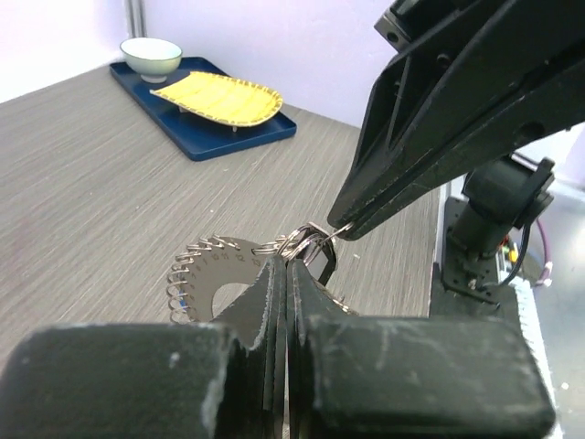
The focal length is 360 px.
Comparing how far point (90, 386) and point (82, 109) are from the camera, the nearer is point (90, 386).
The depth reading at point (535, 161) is 39.4 centimeters.
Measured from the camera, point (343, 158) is 62.4 centimeters away.
